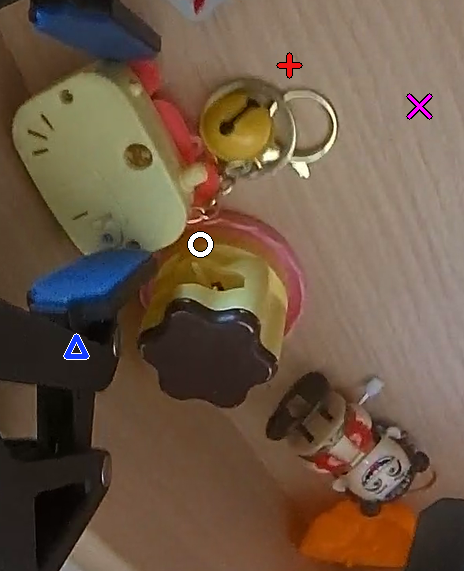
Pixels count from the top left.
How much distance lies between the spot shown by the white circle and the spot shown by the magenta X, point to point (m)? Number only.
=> 0.075
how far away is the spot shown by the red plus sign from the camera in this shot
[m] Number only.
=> 0.148
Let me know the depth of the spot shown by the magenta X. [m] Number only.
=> 0.150
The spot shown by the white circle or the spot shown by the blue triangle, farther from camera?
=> spot shown by the white circle
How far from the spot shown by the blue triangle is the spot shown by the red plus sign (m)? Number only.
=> 0.096
